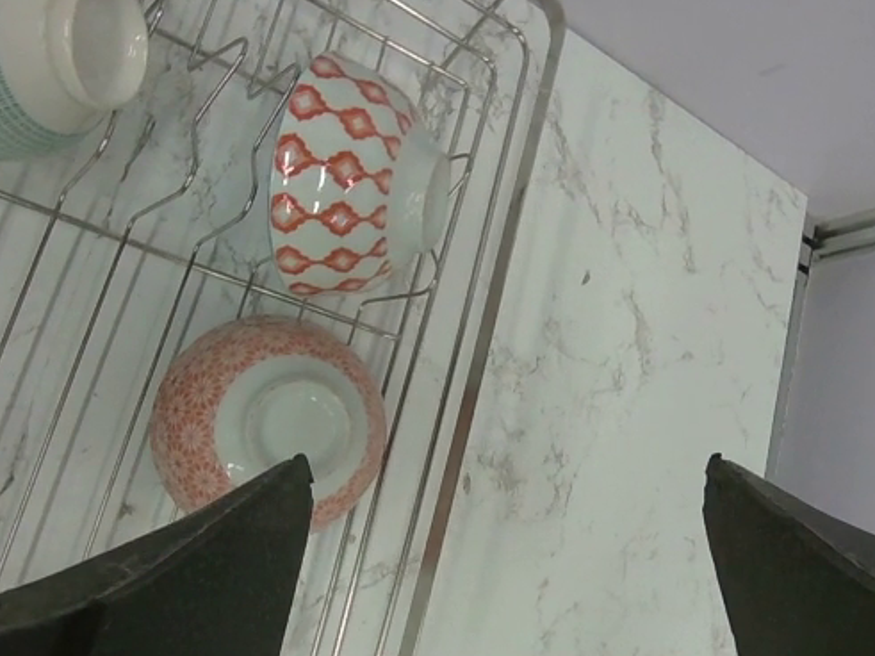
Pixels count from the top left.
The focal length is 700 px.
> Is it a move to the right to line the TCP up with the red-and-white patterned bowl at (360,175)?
no
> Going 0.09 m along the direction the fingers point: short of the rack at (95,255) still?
yes
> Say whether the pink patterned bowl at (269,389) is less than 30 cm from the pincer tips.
yes
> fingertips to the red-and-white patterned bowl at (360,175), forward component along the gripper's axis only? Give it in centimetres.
Looks like 17.5 cm.
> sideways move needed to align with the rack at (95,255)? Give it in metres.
Should be 0.207 m left.
